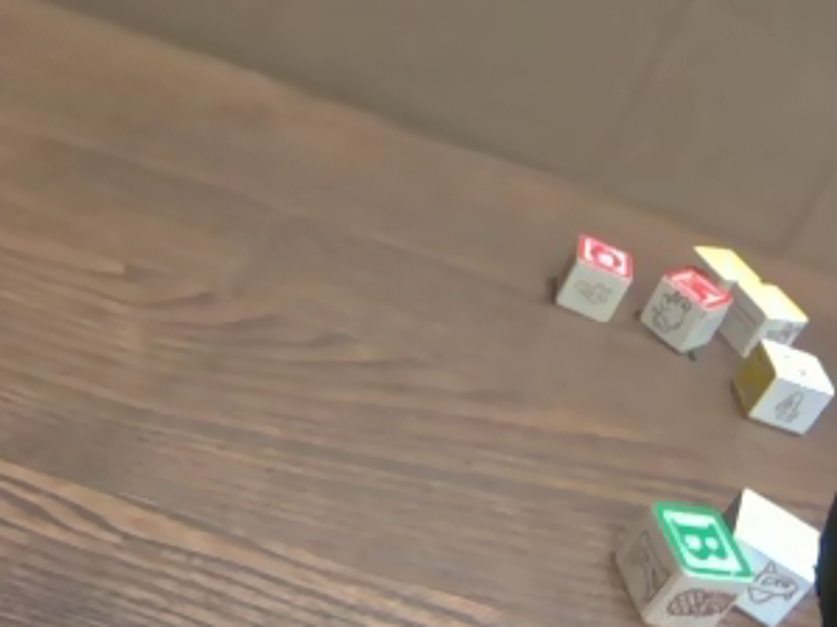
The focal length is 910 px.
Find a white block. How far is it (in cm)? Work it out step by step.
Position in the image: (597, 278)
Opposite edges: (582, 315), (610, 248)
Span in pixels = √((610 − 582)² + (315 − 248)²) = 73 px
Actual span ≈ 3.9 cm
Distance = focal length × actual span ÷ span in pixels = 910 × 3.9 ÷ 73 = 48.6 cm
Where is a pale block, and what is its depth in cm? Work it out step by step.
Position in the image: (684, 312)
Opposite edges: (660, 338), (710, 281)
Span in pixels = √((710 − 660)² + (338 − 281)²) = 76 px
Actual span ≈ 4.0 cm
Distance = focal length × actual span ÷ span in pixels = 910 × 4.0 ÷ 76 = 47.9 cm
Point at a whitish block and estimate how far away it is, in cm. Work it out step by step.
Position in the image: (684, 566)
Opposite edges: (650, 510), (713, 622)
Span in pixels = √((713 − 650)² + (622 − 510)²) = 129 px
Actual span ≈ 4.3 cm
Distance = focal length × actual span ÷ span in pixels = 910 × 4.3 ÷ 129 = 30.3 cm
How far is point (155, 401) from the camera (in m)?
0.336
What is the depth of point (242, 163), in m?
0.509
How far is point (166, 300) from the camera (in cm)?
38.8
